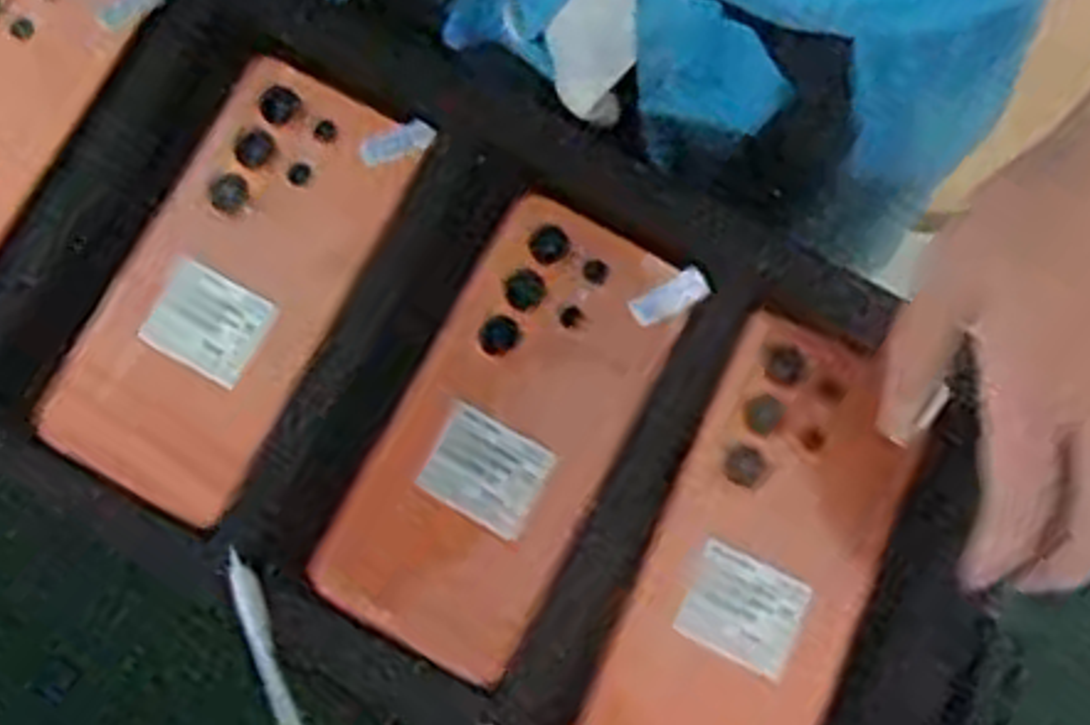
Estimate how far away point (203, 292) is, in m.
0.516
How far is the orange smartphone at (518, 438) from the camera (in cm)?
50.9
